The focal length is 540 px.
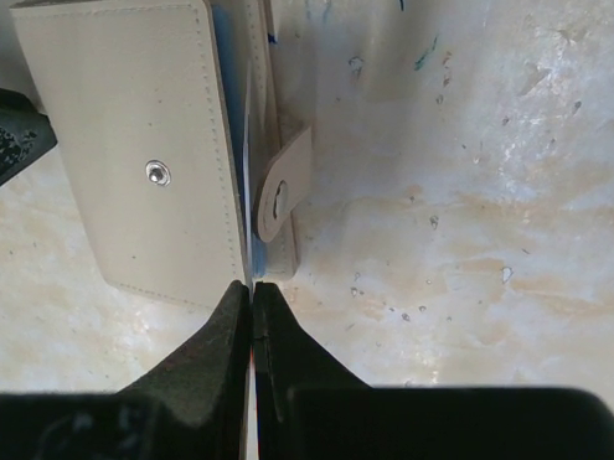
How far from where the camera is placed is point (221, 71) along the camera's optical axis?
142mm

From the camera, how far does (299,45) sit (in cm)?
15.6

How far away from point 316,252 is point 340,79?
6.4 cm

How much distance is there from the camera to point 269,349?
0.10m

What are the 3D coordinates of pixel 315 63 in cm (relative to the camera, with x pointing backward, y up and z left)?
(-15.8, 4.9, -0.2)

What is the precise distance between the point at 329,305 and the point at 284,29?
10.3 centimetres

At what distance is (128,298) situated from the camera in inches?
9.17

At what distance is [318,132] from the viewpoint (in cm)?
17.0

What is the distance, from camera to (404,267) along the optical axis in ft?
0.62

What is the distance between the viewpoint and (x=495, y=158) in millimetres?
161

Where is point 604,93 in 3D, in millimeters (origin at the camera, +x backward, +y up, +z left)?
(-145, 36, -78)

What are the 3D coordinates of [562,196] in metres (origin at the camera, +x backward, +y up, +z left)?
(-0.163, 0.010, -0.075)

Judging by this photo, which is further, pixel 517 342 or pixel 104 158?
pixel 517 342

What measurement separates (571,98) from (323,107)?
2.69 inches

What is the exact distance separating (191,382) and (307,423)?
0.05m

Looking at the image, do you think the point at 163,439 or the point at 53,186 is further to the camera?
the point at 53,186

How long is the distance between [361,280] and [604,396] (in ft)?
0.32

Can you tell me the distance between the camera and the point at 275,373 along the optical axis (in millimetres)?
84

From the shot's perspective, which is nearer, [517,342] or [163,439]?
[163,439]

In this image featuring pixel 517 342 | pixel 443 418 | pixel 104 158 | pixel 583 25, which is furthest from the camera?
pixel 517 342

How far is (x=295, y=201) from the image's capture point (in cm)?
16.9

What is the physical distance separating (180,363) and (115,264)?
117mm

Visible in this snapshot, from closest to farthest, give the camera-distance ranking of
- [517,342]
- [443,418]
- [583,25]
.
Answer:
[443,418]
[583,25]
[517,342]
